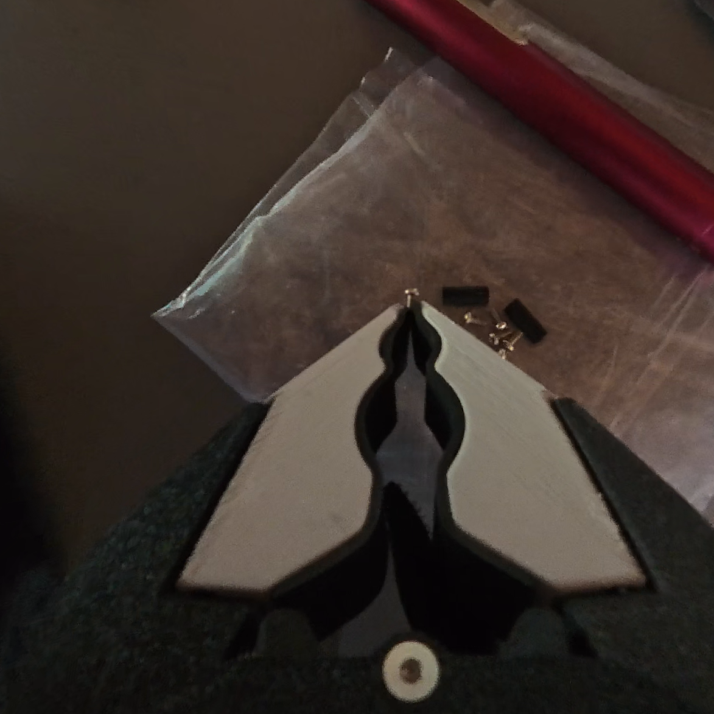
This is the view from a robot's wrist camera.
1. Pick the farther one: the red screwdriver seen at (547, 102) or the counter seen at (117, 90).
the counter
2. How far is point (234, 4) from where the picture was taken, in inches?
approx. 7.5 inches
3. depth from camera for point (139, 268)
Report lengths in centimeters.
approx. 18.2 centimeters
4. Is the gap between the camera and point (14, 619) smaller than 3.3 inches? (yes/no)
no
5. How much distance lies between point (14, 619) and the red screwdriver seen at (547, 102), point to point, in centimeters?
approx. 23.4 centimeters
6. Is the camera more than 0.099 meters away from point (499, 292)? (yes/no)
yes
